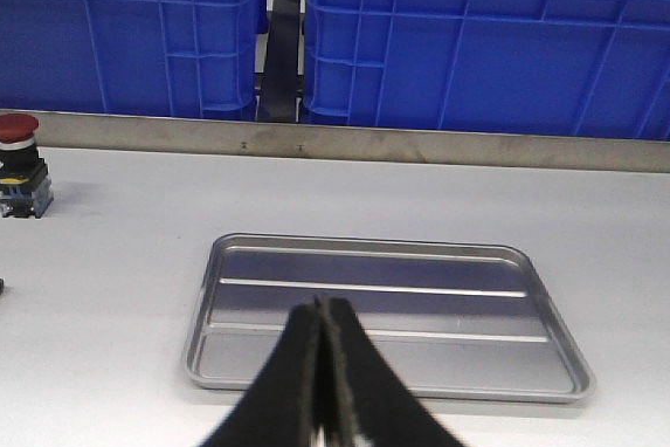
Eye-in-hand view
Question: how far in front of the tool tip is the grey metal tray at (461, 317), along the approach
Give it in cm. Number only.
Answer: 22.0

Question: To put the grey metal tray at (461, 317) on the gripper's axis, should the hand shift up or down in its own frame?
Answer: down

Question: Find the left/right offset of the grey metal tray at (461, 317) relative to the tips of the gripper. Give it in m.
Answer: right 0.095

